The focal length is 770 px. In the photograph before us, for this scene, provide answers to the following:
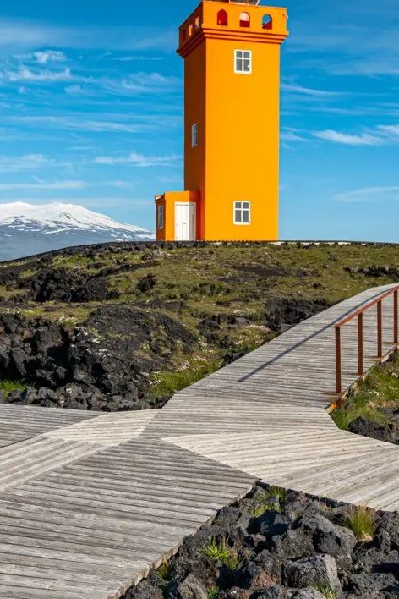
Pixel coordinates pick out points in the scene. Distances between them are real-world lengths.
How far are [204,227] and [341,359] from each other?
777 inches

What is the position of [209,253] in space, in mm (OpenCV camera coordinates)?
(313, -1480, 24788)

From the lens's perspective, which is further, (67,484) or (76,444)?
(76,444)

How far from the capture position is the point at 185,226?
32.3 meters

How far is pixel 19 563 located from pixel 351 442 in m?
4.41

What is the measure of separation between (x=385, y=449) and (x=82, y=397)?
198 inches

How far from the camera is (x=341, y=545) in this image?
558cm

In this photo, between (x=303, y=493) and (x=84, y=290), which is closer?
(x=303, y=493)

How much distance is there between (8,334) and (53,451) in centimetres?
786

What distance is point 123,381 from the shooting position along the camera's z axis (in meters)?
13.1

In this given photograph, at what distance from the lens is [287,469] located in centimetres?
746

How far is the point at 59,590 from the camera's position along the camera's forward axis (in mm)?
4845

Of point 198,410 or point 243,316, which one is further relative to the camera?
point 243,316

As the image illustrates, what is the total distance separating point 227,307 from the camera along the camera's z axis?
710 inches

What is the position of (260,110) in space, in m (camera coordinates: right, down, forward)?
(2.55, -7.87, 31.90)

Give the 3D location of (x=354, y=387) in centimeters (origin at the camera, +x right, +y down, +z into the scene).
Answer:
(234, 133, 1171)

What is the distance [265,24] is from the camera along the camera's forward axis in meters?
32.2

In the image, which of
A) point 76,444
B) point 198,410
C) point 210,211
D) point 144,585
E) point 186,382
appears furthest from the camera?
point 210,211

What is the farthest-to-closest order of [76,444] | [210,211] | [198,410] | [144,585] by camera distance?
[210,211], [198,410], [76,444], [144,585]

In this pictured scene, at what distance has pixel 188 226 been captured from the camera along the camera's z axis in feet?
106

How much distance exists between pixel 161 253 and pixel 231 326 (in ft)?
28.5

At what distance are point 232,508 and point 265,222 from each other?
2660 cm

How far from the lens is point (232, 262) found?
76.0 ft
